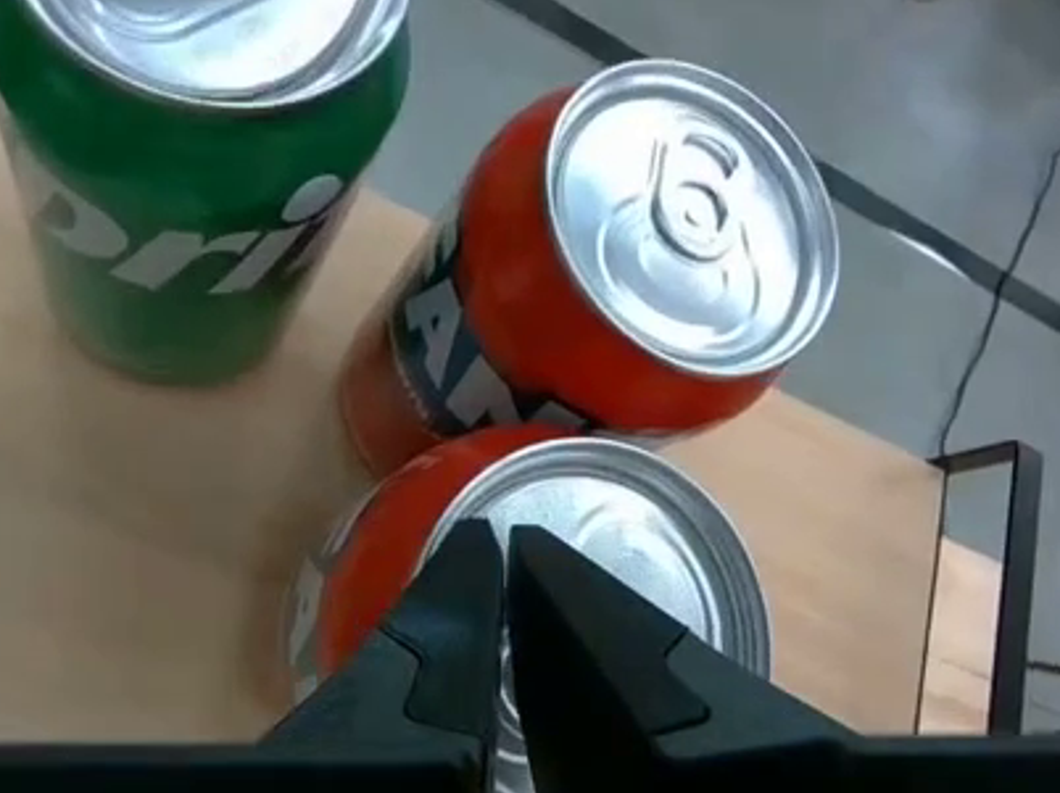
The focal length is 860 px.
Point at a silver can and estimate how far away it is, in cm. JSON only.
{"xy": [692, 214], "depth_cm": 13.6}
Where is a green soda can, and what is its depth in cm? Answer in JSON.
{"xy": [199, 72], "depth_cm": 11.4}
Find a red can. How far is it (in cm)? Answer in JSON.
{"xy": [610, 299], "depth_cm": 12.8}
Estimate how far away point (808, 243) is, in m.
0.142
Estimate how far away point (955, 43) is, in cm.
192.0
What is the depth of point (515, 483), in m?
0.116
